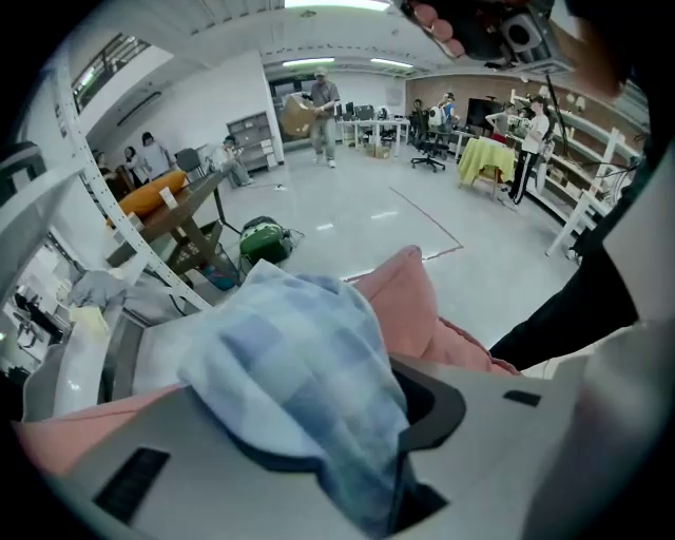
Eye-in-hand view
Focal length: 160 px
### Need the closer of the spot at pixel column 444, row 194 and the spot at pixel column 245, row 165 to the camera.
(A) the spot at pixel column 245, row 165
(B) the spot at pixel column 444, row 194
(B)

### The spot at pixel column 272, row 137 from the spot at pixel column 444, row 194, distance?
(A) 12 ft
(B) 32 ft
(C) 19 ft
(A)

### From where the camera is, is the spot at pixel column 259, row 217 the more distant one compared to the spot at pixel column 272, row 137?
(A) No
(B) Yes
(A)

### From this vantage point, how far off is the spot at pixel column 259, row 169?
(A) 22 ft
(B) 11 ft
(B)

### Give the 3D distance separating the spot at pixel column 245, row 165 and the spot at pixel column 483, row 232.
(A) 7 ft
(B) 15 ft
(B)

